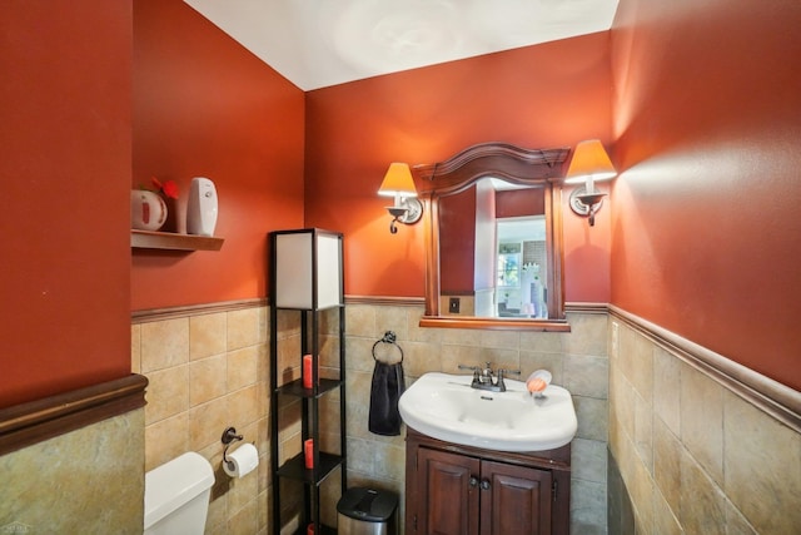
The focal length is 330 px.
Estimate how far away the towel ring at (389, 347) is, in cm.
191.4
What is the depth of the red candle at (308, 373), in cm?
179.8
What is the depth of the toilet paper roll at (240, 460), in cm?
150.7
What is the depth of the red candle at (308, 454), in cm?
178.7
